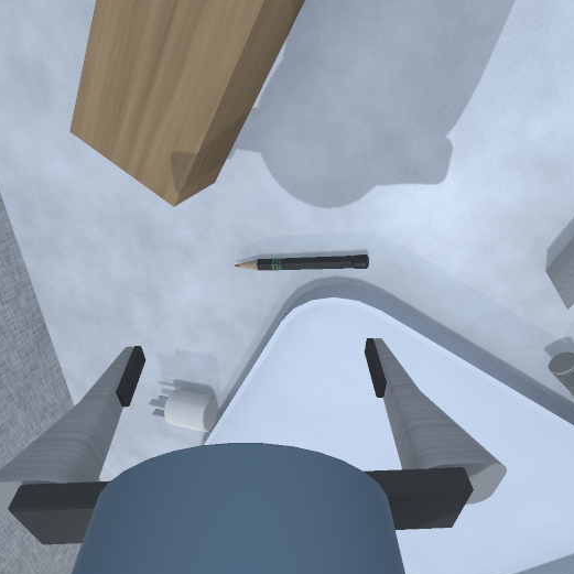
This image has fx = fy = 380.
[request] Estimate depth: the plug seen at 187,410.
[reply] 32.0 centimetres
[request] distance camera the pencil seen at 309,263
[reply] 23.2 centimetres
[request] What's the z-distance of the block seen at 179,74 from the camera?
[reply] 16.0 centimetres
[request] Tell me how far into the scene the tray seen at 354,428 sits, measured from the camera.
[reply] 30.0 centimetres
[request] Identify the one closer to the camera: the point at 461,521 or the point at 213,74.
[reply] the point at 213,74
